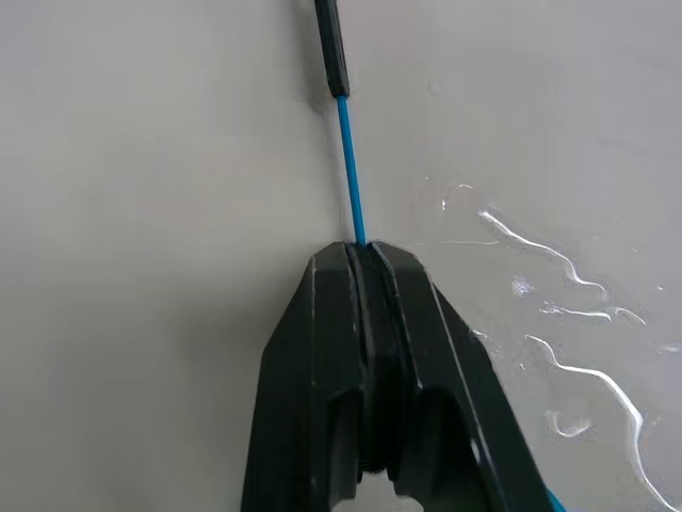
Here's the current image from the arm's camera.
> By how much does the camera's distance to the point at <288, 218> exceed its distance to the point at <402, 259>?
That's about 2.1 cm.
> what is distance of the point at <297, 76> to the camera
10.2 cm from the camera.
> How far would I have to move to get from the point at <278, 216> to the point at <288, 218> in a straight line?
It's about 0.2 cm.
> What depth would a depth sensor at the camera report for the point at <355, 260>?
It's about 8.0 cm away.
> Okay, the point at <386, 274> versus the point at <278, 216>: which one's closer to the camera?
The point at <386, 274> is in front.
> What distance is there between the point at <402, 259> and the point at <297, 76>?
Estimated: 5.5 cm.
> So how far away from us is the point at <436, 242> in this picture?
Maybe 10.5 cm.
